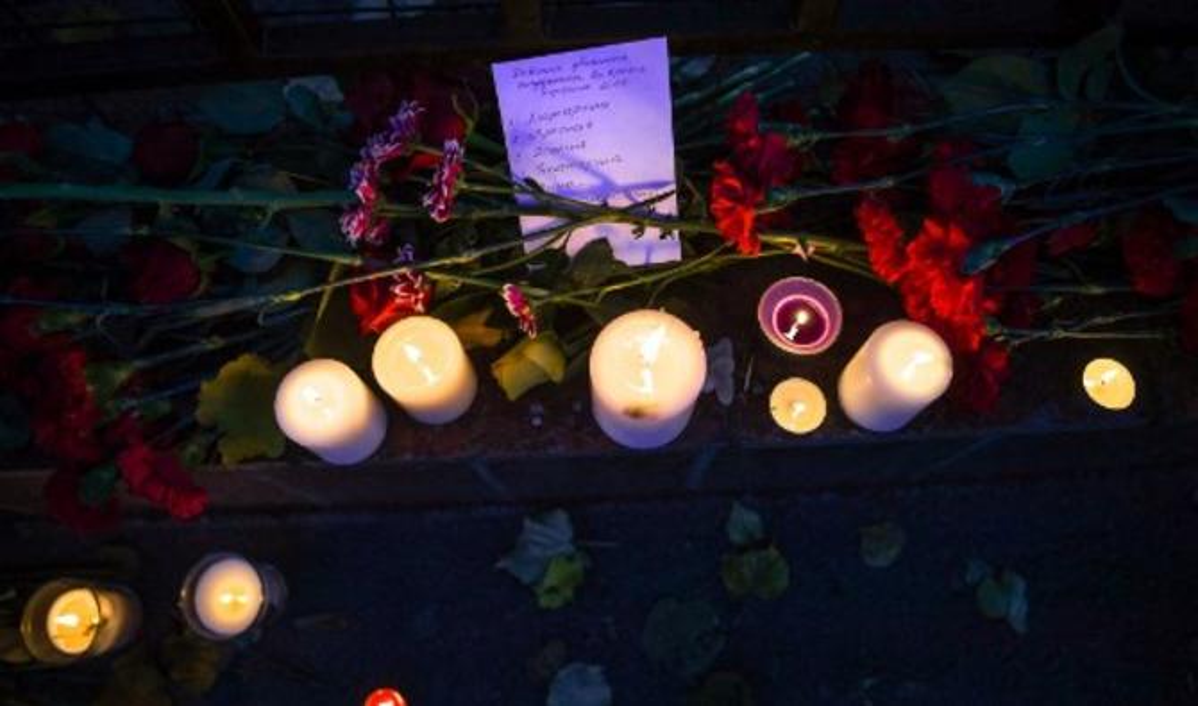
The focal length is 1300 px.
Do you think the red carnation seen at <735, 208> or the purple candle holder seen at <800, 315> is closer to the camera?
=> the red carnation
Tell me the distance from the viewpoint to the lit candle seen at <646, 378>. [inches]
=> 36.6 inches
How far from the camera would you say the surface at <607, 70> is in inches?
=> 37.8 inches
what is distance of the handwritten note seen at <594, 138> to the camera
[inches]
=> 38.5 inches
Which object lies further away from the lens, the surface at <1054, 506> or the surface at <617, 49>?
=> the surface at <1054, 506>
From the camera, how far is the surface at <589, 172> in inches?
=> 39.0 inches
